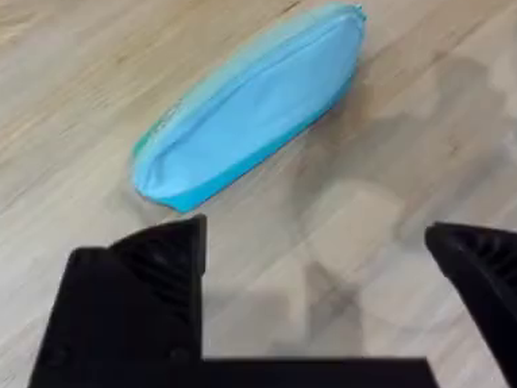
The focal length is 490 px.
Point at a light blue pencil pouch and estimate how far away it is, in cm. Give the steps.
Pixel: (281, 83)
Opposite edges: (141, 192), (365, 16)
Size in the image = √((365 - 141)² + (192 - 16)²) = 285 px
True size ≈ 23.5 cm
Depth = focal length × true size / size in the image = 490 × 23.5 / 285 = 40.4 cm
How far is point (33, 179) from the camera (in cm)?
43.0
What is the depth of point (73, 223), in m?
0.422
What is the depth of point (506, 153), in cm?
46.6
